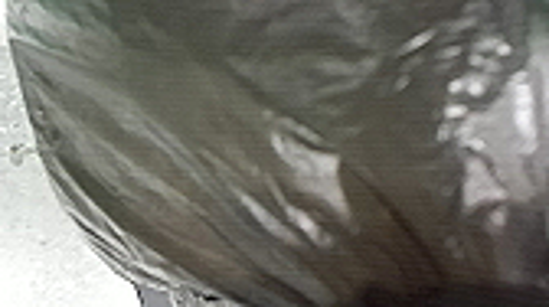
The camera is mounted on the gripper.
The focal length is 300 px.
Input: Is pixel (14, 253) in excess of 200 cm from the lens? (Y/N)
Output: N
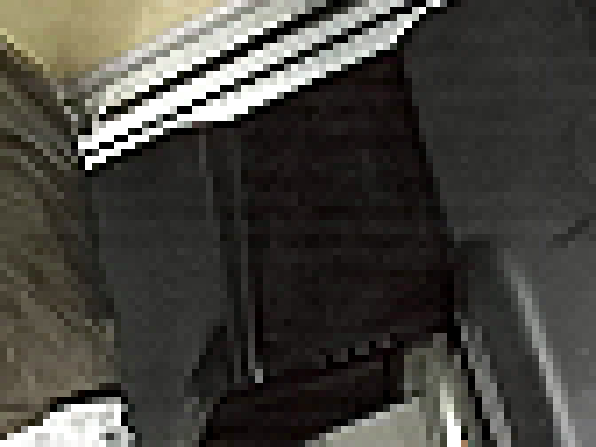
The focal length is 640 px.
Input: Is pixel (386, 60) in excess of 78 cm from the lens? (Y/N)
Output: N
